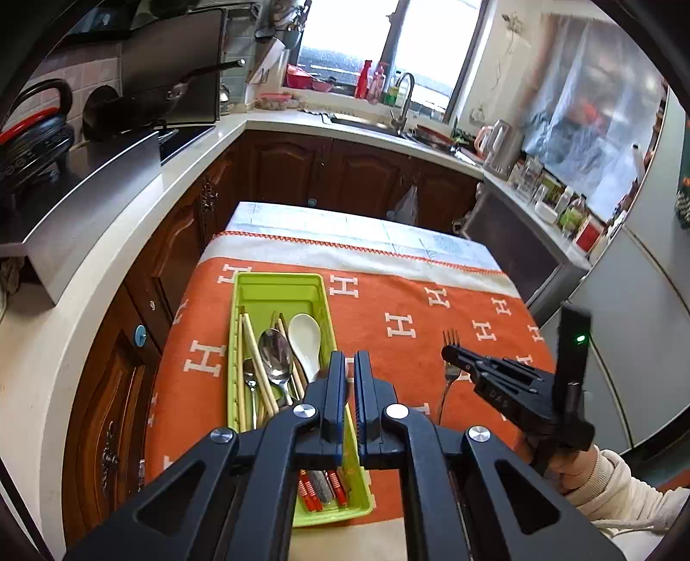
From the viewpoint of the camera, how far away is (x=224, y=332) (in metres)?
0.316

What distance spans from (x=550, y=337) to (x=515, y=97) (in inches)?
56.68

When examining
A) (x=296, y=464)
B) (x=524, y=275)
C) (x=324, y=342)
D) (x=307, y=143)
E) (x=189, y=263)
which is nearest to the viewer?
(x=296, y=464)

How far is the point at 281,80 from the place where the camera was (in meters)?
1.060

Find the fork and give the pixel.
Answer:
(451,338)

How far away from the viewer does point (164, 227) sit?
397 millimetres

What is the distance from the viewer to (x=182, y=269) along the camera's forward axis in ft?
1.738

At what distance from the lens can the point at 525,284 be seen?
2.724 feet

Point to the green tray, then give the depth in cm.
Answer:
[234,345], 27.2 cm

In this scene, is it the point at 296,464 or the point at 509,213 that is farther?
the point at 509,213

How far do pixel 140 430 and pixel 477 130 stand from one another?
6.658ft

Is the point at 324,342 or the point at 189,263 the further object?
the point at 189,263

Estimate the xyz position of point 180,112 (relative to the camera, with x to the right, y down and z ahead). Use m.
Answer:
(-0.575, -0.635, 0.644)

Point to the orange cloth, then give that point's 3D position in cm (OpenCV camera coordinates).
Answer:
[388, 293], at (7.6, 0.1, 44.1)

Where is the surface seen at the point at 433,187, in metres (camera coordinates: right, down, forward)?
(0.414, -0.481, 1.107)

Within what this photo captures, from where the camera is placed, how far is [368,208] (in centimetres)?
116.4

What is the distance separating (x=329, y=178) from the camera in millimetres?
1037

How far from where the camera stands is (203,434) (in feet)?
0.728

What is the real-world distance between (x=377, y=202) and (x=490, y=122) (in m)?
1.037

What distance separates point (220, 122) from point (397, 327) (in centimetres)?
90.3
